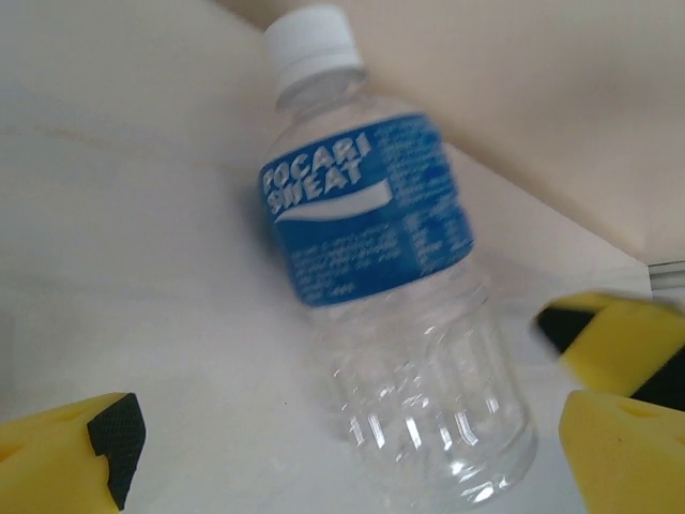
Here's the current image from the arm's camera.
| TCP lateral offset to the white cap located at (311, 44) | 1.2 cm to the left |
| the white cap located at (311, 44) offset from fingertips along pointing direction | 7.3 cm |
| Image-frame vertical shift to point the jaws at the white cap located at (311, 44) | up |
